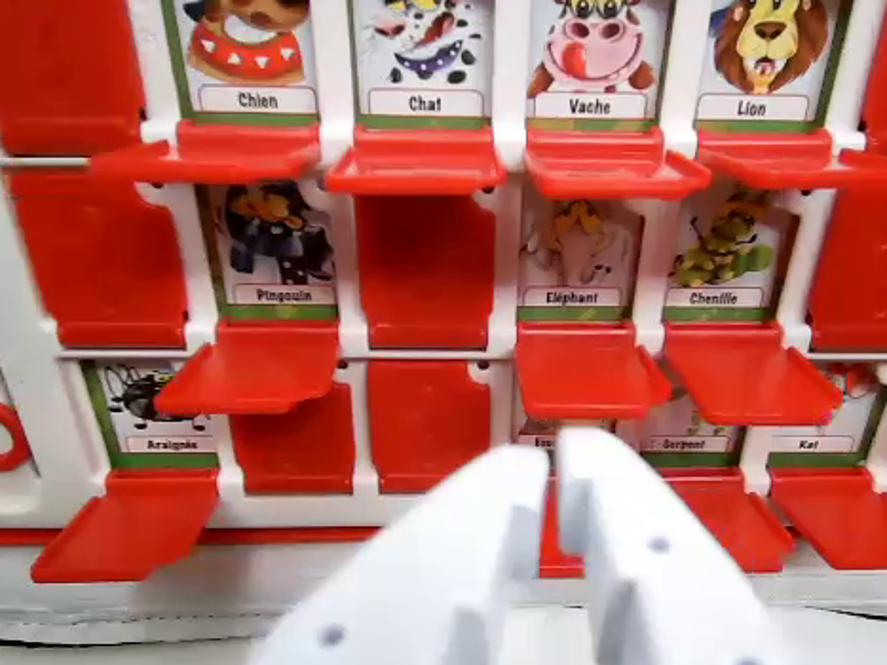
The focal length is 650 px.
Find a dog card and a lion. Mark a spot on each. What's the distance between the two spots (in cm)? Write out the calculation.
Dog card: pixel (236, 12), depth ≈ 11.7 cm
Lion: pixel (772, 38), depth ≈ 12.1 cm
Gap across the image ≈ 9.7 cm
Depth gap = 12.1 − 11.7 = 0.4 cm
Total distance = √(gap across the image² + depth gap²) = √(9.7² + 0.4²) = 9.7 cm
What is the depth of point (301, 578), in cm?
17.1
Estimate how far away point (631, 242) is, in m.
0.138
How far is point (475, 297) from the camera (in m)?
0.137
